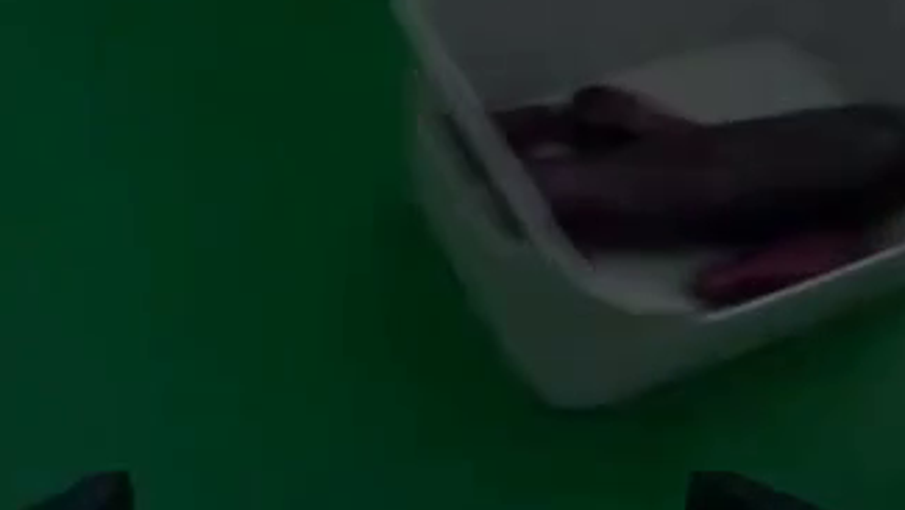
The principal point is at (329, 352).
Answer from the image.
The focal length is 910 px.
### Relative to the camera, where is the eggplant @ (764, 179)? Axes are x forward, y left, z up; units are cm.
(29.2, -13.9, 5.7)

